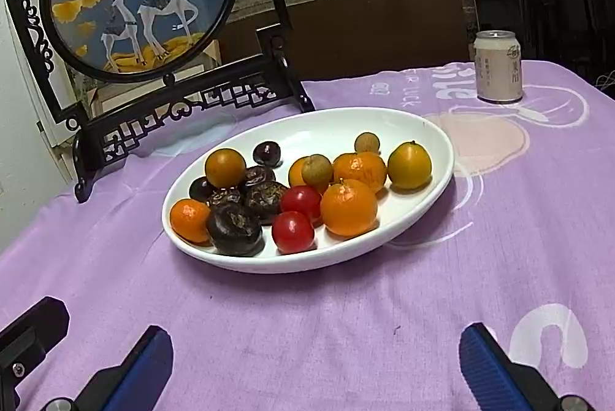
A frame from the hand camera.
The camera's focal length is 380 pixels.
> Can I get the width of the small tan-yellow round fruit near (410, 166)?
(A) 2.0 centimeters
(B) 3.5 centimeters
(B) 3.5 centimeters
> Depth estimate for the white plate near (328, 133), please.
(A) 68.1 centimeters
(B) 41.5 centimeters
(B) 41.5 centimeters
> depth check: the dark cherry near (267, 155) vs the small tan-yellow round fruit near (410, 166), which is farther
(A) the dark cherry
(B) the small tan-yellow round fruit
(A) the dark cherry
